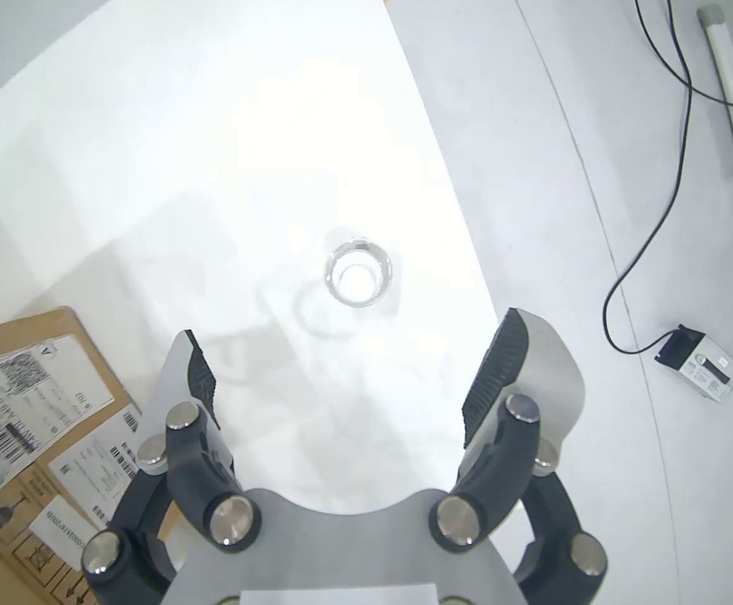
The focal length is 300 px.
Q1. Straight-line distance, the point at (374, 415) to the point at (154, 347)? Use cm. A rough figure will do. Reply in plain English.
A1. Straight line: 22 centimeters.

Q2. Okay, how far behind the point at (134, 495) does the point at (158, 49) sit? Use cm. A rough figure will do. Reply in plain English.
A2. By about 15 centimeters.

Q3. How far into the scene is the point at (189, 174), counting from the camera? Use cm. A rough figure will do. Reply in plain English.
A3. 24 centimeters, roughly.

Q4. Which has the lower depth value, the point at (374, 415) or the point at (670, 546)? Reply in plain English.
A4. The closer one is the point at (374, 415).

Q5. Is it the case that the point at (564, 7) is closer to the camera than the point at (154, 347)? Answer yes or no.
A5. no

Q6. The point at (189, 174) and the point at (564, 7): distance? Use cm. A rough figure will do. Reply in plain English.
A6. The distance is about 100 centimeters.

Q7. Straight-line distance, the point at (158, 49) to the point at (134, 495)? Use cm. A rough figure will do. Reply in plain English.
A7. That's roughly 31 centimeters.

